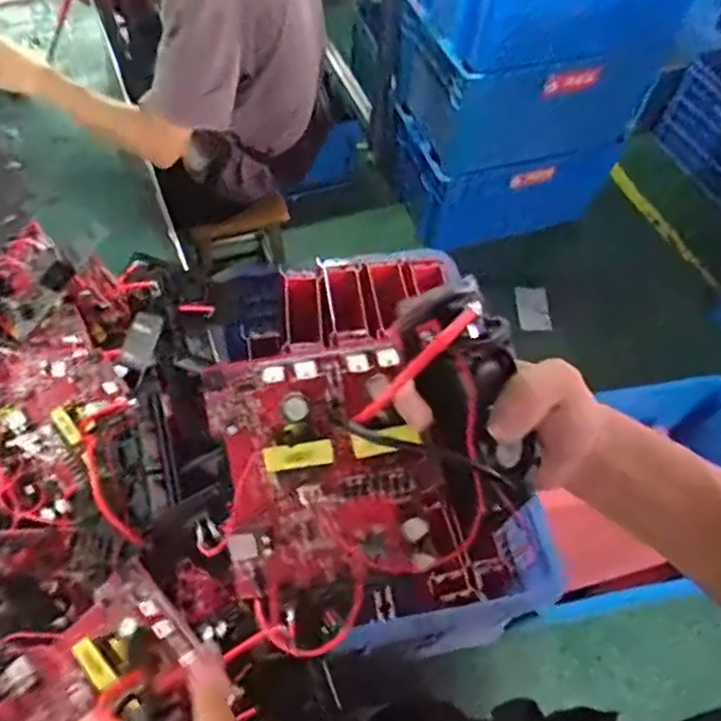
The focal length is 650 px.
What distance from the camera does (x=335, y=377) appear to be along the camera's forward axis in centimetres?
35.5

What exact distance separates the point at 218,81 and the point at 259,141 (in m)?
0.204

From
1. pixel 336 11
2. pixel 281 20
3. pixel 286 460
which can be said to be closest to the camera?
pixel 286 460

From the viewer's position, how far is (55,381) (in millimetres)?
647

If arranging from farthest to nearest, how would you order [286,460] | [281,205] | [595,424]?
[281,205], [595,424], [286,460]

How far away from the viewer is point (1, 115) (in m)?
1.006

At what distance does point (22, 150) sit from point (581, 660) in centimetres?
130.3

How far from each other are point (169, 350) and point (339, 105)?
5.522 feet

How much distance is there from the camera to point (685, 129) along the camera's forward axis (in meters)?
2.197

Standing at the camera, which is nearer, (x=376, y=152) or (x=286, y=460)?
(x=286, y=460)

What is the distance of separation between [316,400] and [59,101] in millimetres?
841

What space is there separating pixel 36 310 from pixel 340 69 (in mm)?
1713

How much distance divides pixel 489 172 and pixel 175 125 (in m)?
1.109

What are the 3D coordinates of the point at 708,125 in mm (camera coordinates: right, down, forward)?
(1131, -766, 2105)

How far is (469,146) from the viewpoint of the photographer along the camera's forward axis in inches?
69.79

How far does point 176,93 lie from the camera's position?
953mm

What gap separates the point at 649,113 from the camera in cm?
221.9

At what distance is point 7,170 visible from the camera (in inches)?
37.34

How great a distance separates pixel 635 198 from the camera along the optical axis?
6.911 ft

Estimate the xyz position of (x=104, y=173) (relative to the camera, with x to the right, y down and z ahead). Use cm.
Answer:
(-38.7, -28.3, 97.7)

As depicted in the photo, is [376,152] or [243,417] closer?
[243,417]

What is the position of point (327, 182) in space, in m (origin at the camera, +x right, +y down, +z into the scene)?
(-0.100, -0.546, 1.987)
